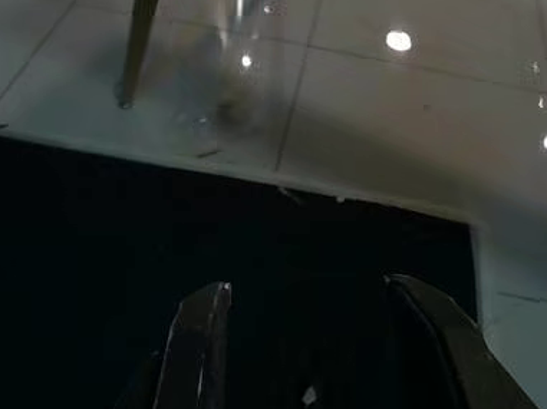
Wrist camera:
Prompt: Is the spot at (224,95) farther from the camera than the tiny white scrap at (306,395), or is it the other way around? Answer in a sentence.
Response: The spot at (224,95) lies farther out.

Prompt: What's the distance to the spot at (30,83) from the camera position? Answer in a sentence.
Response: The spot at (30,83) sits about 43.0 in away.

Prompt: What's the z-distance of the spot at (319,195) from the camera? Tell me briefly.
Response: Roughly 39.8 in.

